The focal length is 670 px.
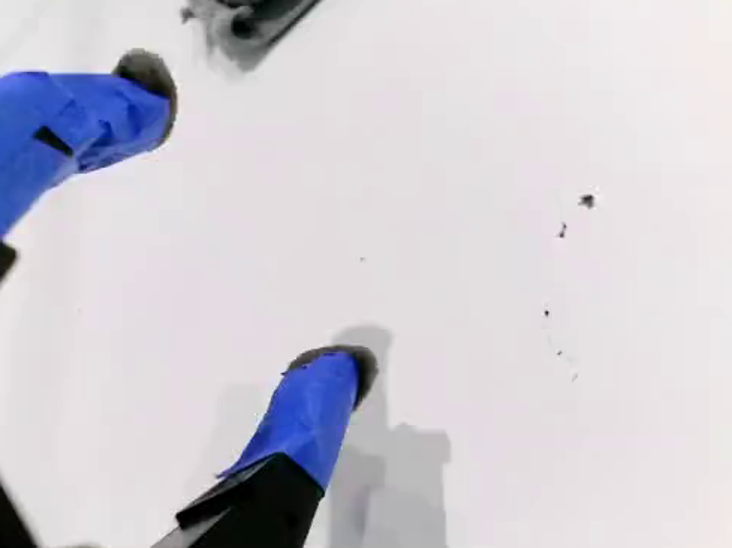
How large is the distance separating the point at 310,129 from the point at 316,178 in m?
0.022

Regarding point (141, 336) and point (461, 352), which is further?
point (141, 336)

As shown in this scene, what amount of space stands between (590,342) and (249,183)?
13.4 centimetres

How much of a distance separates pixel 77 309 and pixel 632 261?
210 mm

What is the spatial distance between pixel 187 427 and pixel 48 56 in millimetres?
294

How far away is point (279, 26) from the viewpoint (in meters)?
0.256

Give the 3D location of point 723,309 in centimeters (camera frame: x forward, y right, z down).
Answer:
(12.6, 6.8, 0.7)

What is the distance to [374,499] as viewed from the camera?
0.155m

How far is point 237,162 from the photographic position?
0.794 ft

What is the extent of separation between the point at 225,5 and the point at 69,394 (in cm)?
16.6

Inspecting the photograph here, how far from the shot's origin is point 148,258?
0.824 feet

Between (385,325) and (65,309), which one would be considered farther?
(65,309)

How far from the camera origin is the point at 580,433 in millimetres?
134

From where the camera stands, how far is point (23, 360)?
27.5 centimetres

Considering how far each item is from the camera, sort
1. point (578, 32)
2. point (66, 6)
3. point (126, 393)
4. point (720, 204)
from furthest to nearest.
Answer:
point (66, 6)
point (126, 393)
point (578, 32)
point (720, 204)

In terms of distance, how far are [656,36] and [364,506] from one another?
0.423 feet

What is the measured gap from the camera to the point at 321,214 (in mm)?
204

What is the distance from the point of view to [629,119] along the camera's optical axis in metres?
0.153

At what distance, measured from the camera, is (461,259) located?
6.59 inches

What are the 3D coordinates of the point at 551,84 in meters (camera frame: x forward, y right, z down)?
(0.169, 0.047, -0.048)

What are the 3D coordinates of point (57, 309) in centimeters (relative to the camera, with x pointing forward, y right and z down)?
(27.6, -12.2, 1.4)

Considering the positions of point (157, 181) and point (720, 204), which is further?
point (157, 181)

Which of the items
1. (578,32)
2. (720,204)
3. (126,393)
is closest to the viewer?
(720,204)
